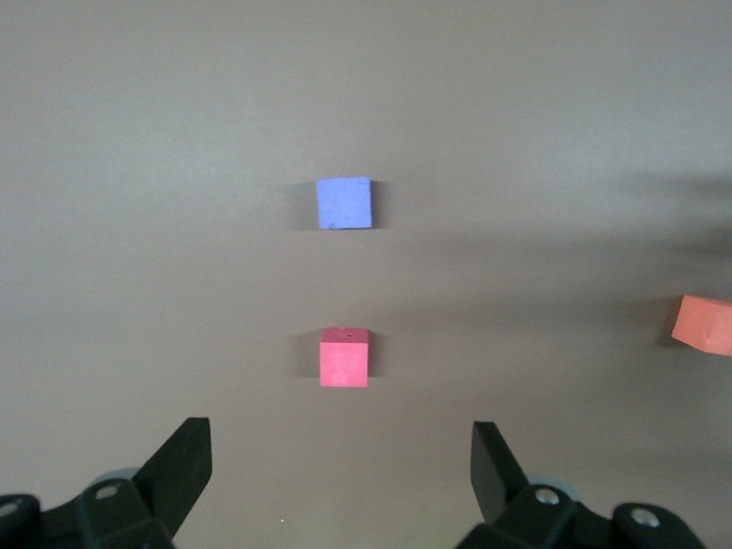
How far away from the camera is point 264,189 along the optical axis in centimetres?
57.3

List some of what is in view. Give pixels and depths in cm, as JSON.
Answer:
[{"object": "orange block", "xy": [700, 324], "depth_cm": 57.4}, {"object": "blue-purple cube", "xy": [344, 205], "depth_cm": 52.2}, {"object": "pinkish-red cube", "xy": [344, 358], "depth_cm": 55.5}]

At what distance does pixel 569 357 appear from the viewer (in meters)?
0.622

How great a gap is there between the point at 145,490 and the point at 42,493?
729 millimetres

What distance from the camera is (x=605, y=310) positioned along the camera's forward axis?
611 millimetres

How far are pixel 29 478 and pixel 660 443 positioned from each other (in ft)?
3.043

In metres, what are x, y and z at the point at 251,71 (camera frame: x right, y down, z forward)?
(-0.147, -0.258, 0.547)

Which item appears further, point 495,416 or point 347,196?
point 495,416

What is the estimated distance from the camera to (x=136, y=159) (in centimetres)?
56.4

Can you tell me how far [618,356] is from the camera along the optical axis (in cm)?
62.3

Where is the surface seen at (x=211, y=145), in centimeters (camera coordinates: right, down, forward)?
(-20.2, -17.0, 56.2)

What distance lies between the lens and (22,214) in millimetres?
573

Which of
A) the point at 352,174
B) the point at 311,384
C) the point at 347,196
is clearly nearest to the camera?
the point at 347,196

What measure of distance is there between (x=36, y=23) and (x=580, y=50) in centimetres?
66.7

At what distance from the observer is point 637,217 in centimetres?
58.8

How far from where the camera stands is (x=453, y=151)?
56.9 cm

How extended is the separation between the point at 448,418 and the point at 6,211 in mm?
657

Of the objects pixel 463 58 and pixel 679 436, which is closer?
pixel 463 58
